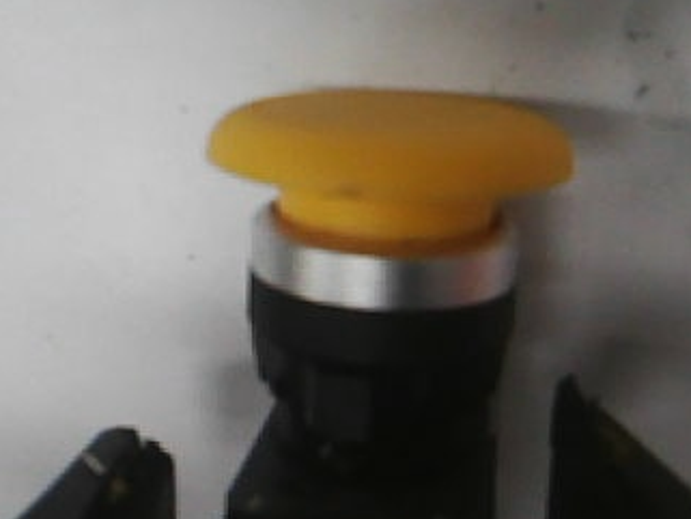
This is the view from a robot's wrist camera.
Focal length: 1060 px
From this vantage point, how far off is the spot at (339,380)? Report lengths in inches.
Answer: Estimated at 4.1 inches.
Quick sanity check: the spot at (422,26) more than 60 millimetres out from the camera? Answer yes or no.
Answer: Yes
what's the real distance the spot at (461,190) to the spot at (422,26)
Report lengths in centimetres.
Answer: Roughly 3.4 centimetres.
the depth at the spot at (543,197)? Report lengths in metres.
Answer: Roughly 0.130 metres from the viewpoint.
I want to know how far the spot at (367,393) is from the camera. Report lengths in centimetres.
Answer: It's about 10.4 centimetres away.
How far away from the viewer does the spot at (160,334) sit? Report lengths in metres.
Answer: 0.141 metres.
